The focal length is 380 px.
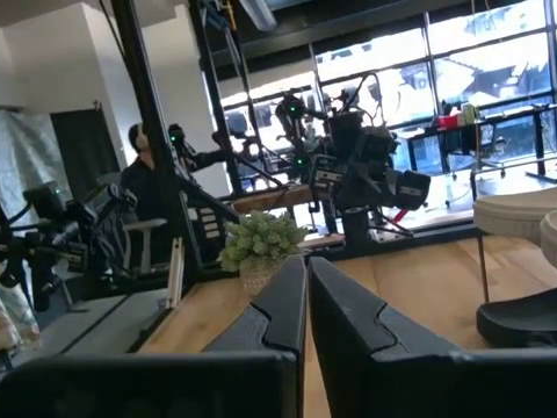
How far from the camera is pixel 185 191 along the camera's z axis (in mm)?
776

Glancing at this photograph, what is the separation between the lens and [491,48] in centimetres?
400.2

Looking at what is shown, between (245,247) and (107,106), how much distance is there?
3.15 metres

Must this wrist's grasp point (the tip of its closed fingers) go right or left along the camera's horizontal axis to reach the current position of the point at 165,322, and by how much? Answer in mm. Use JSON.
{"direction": "left", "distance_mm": 210}

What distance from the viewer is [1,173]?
244.4cm

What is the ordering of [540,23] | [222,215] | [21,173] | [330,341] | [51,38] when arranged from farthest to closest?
[540,23]
[51,38]
[21,173]
[222,215]
[330,341]

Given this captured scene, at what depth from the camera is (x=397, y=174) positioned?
0.59 metres

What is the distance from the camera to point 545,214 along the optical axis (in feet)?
0.85

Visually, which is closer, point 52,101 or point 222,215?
point 222,215

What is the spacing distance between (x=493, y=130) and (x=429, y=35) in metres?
1.25

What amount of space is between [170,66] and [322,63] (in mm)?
1647

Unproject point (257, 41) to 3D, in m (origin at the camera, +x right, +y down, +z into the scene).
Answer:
(-0.233, -1.819, 4.079)

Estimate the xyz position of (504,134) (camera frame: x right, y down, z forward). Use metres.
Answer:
(2.472, -0.819, 4.093)

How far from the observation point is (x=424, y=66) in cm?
410.2

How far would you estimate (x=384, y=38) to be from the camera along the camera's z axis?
409.9 centimetres

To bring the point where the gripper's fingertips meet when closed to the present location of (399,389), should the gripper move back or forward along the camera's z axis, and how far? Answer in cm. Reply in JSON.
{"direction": "back", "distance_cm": 6.2}

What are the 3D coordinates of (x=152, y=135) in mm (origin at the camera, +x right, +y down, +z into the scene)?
(-252, -147, 754)

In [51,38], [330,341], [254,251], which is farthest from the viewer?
[51,38]

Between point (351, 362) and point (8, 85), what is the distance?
3.85m

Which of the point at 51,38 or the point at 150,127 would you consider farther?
the point at 51,38

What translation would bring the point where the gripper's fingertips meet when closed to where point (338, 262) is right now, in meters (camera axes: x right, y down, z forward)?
(0.110, 0.091, 0.654)

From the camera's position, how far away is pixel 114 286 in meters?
0.86

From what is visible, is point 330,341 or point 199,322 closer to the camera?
point 330,341

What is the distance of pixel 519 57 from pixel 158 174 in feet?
14.94

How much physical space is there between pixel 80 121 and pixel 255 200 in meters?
2.13

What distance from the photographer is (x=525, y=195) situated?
30.2 centimetres

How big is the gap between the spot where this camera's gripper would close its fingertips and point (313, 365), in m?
0.38
